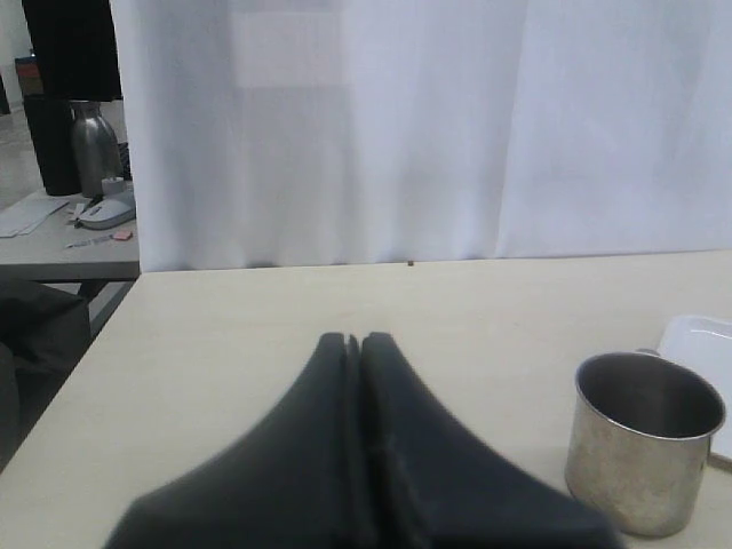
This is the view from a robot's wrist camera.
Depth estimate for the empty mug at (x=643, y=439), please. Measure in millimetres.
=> 316
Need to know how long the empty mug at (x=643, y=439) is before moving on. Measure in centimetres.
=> 10.3
